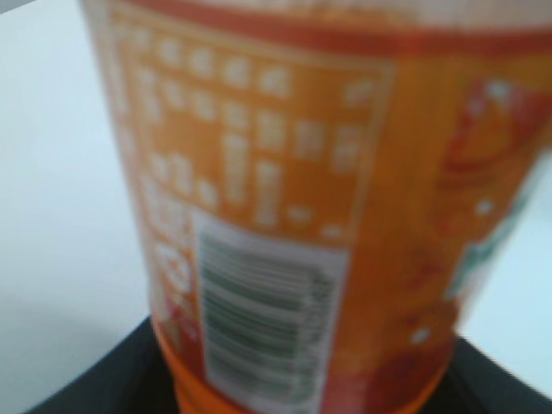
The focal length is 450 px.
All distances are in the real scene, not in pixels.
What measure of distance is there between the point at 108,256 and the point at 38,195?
0.169 ft

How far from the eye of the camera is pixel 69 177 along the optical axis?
0.232 meters

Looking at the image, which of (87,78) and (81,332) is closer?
(81,332)

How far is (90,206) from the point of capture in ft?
0.727

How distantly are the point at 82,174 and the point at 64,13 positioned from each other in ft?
0.573

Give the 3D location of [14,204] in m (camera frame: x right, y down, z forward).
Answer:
(-0.121, -0.001, 0.215)

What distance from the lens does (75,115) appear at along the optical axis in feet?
0.866

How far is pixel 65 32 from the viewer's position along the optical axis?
1.055ft

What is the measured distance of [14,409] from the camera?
0.157 m

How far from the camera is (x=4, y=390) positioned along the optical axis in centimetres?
16.1

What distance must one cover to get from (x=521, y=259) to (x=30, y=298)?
0.708ft

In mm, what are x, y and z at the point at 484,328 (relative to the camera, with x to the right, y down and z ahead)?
(85, 49, 187)

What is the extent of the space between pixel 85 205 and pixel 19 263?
3.9cm

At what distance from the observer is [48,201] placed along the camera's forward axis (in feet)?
0.720

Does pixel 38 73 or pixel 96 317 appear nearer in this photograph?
pixel 96 317

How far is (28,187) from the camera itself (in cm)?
22.4

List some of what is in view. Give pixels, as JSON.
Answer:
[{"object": "blurred label", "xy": [290, 217]}]
